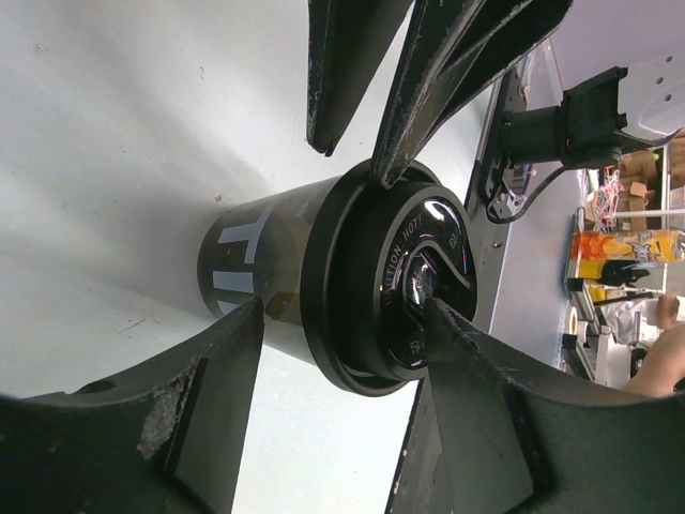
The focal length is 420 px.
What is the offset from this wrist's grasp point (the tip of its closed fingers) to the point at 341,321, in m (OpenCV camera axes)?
(0.001, 0.001, -0.020)

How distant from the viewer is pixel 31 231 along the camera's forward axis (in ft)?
0.481

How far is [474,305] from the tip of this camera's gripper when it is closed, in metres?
0.056

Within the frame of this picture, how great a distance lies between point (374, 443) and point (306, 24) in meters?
0.293

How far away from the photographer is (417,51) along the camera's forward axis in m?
0.102

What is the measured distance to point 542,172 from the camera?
611 mm

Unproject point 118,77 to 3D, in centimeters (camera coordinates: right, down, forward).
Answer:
(-9.2, -7.4, 16.8)

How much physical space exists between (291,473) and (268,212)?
0.171 m

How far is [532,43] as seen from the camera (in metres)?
0.129

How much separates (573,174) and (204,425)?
0.943 meters

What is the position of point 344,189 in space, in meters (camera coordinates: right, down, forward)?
(-0.001, -0.023, 0.134)

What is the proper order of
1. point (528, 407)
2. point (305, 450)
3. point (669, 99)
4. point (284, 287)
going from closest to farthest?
point (528, 407) < point (284, 287) < point (305, 450) < point (669, 99)

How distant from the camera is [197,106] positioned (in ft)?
0.643

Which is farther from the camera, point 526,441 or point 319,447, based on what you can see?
point 319,447

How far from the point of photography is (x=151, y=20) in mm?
178

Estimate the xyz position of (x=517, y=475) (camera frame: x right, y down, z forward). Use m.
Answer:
(0.029, 0.036, 0.070)

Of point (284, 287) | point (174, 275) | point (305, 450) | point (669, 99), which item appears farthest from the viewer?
point (669, 99)

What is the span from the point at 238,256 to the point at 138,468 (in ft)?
0.358

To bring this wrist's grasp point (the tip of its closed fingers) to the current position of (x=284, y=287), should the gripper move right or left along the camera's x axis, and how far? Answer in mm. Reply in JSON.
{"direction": "left", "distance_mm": 19}

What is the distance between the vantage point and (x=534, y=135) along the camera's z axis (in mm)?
465

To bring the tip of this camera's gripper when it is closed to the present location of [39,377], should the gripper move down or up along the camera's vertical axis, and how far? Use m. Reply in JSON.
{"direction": "down", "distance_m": 0.024}

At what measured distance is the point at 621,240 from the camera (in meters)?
0.884

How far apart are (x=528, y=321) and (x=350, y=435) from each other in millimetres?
418

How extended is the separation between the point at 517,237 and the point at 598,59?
0.398 metres

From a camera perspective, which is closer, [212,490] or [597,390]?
[597,390]

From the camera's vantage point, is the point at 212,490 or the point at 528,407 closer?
the point at 528,407

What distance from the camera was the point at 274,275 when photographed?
146 millimetres
